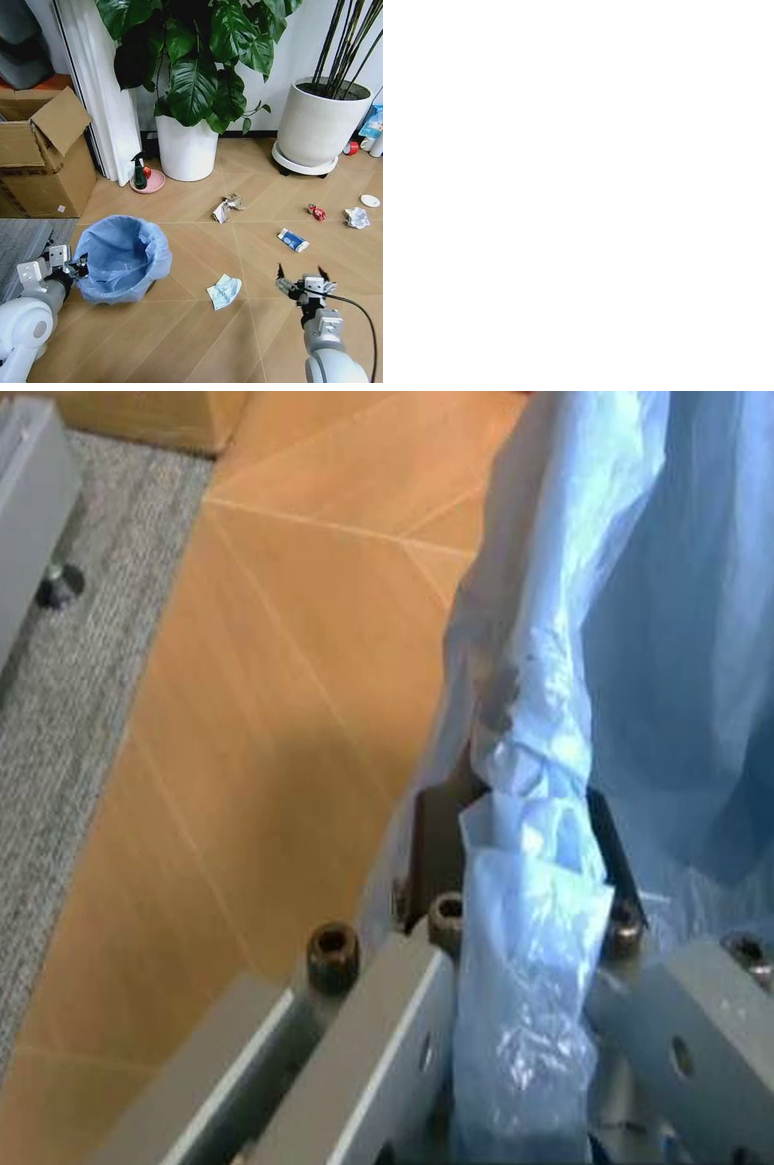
How far is the point at column 412, row 445 located from the point at column 48, row 430?
[A] 601 mm
[B] 108 mm
[C] 191 mm
[D] 339 mm
[D]
How far is the point at column 343, row 465 located from the point at column 678, row 676?
[A] 1031 mm
[B] 499 mm
[B]
How far is the point at column 127, row 902 located from the point at column 205, row 1078?
[A] 414 mm
[B] 594 mm
[C] 851 mm
[A]
How far into the scene is the point at column 185, row 715, counting from the camera?
[A] 511 mm
[B] 284 mm
[C] 920 mm
[A]
Is the point at column 48, row 430 more remote from the camera than the point at column 412, row 445?
[A] Yes
[B] No
[B]
Which of these is closer to the viewer: the point at column 205, row 1078 or the point at column 343, row 465?
[A] the point at column 343, row 465
[B] the point at column 205, row 1078
[B]
farther from camera: the point at column 127, row 902 or the point at column 678, row 676?
[A] the point at column 678, row 676
[B] the point at column 127, row 902
[B]
